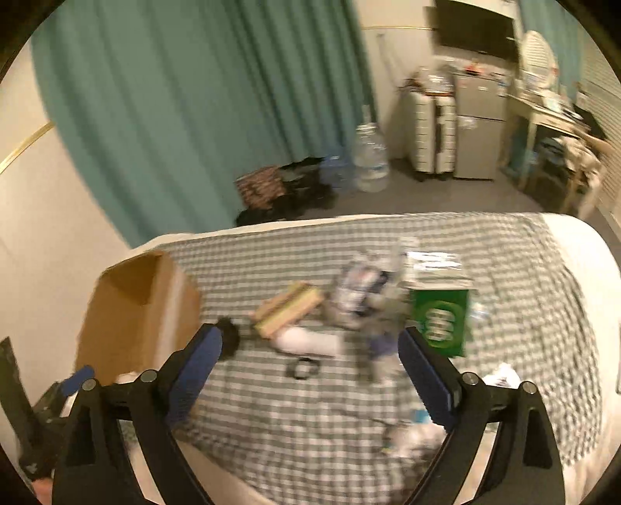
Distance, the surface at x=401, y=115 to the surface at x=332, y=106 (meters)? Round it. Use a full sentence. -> The estimated distance from the surface at x=332, y=106 to the surface at x=401, y=115 is 0.5m.
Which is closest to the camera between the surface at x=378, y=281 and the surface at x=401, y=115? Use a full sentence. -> Of the two, the surface at x=378, y=281 and the surface at x=401, y=115, the one nearest the camera is the surface at x=378, y=281.
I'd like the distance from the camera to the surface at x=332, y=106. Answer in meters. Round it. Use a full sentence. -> In camera coordinates, the surface at x=332, y=106 has a depth of 1.6m.
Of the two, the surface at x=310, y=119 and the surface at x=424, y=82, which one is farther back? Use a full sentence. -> Seen from the camera, of the surface at x=310, y=119 and the surface at x=424, y=82 the further one is the surface at x=310, y=119.
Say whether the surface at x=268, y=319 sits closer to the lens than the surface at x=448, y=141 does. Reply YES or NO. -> YES
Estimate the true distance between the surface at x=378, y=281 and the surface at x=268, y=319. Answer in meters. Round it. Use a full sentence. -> The distance separating the surface at x=378, y=281 and the surface at x=268, y=319 is roughly 0.2m.
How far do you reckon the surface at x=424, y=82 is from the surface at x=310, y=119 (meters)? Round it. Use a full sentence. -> From the surface at x=424, y=82 to the surface at x=310, y=119 it is 1.0m.
